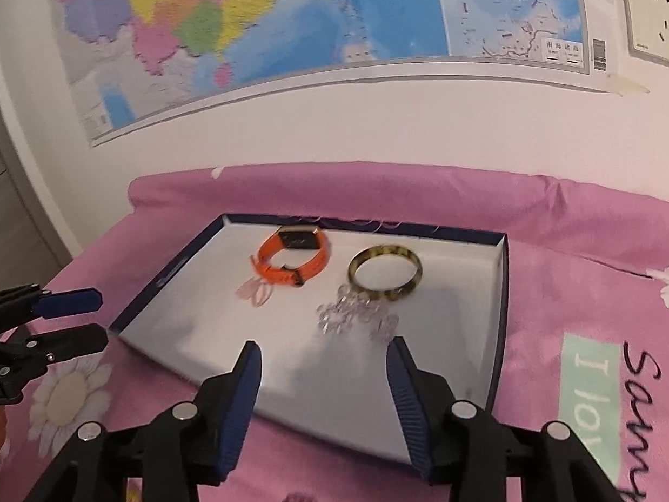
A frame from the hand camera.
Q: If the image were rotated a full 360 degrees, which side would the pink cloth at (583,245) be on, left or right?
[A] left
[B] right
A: B
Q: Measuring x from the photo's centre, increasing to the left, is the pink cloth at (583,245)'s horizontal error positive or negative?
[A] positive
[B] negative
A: B
